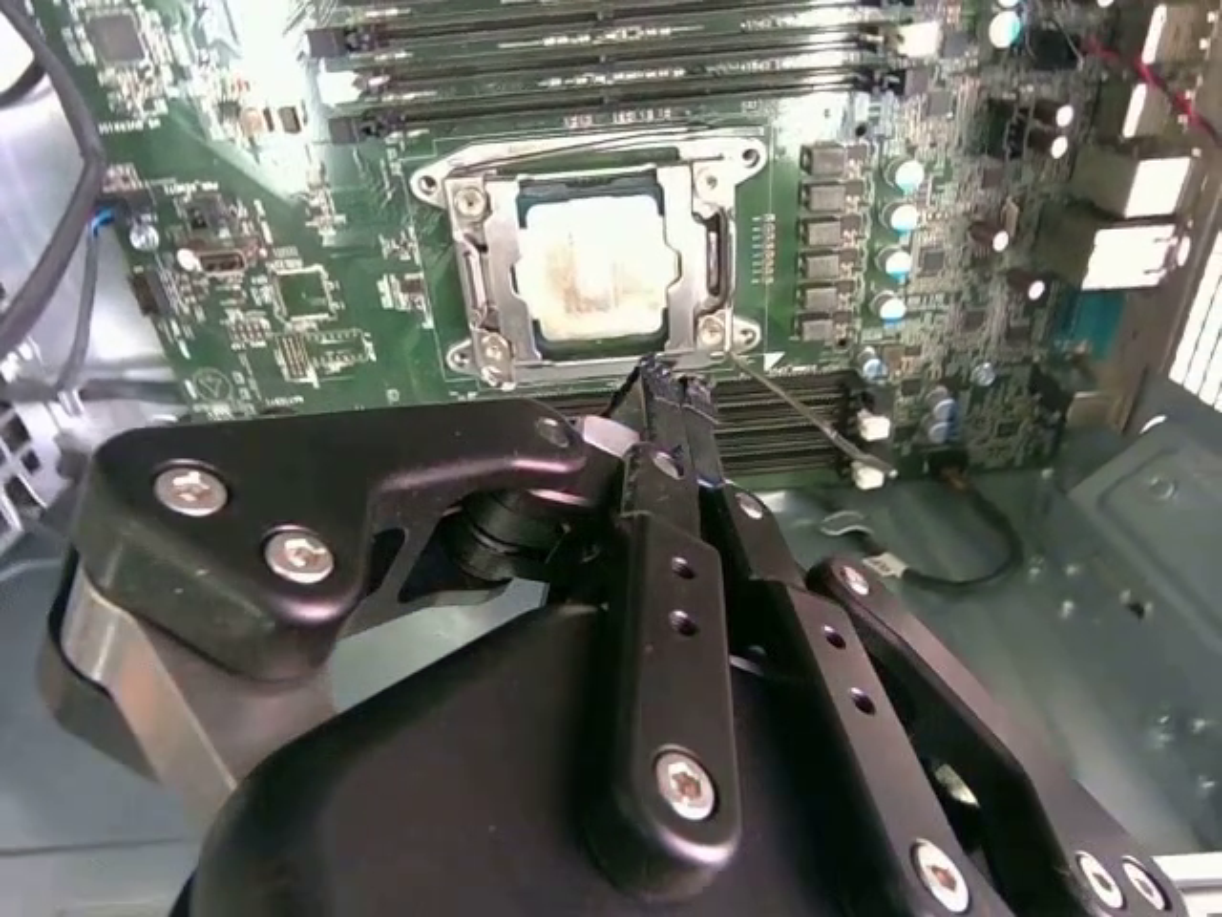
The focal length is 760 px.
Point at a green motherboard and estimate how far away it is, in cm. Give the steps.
Pixel: (409, 201)
Edge pixels: (121, 236), (1032, 236)
Apparent size = 1032 - 121 = 911 px
Actual size ~ 27.7 cm
Distance = focal length * actual size / apparent size = 760 * 27.7 / 911 = 23.1 cm
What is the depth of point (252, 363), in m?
0.249
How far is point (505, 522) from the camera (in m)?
0.108
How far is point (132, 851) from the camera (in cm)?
17.2
